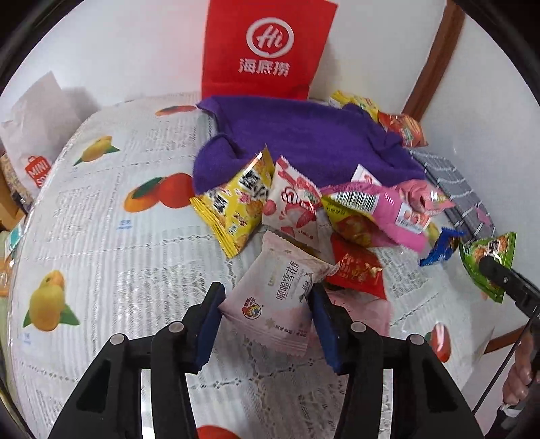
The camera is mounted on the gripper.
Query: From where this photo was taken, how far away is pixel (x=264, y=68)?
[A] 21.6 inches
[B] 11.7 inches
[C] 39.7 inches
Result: [B]
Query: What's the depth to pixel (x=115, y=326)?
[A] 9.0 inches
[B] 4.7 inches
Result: [B]
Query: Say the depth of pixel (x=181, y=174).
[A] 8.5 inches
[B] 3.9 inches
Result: [A]
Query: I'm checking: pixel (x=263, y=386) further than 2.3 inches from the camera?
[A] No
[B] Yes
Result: [B]
